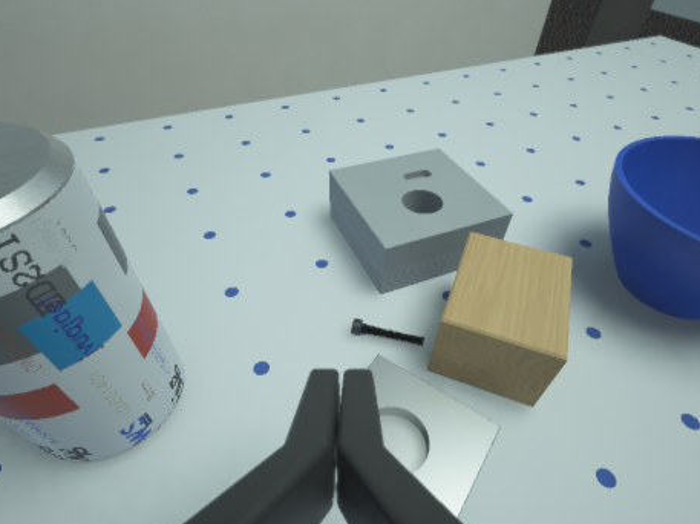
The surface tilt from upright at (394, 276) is 0 deg.
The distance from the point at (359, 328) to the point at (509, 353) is 3.1 in.
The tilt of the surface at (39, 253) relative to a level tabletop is 90 deg.
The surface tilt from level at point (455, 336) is 90 deg.
